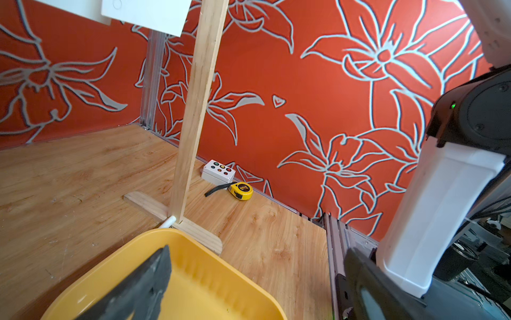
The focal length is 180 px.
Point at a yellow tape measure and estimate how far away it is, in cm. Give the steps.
Location: (240, 189)
Edge pixels: (234, 183), (250, 198)
Size in pixels = √((250 − 234)² + (198 − 183)²) = 22 px
Actual size ≈ 5.8 cm
Depth = focal length × actual size / size in pixels = 180 × 5.8 / 22 = 47.5 cm
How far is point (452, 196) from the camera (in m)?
0.204
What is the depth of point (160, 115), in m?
0.684
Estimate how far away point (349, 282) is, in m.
0.092
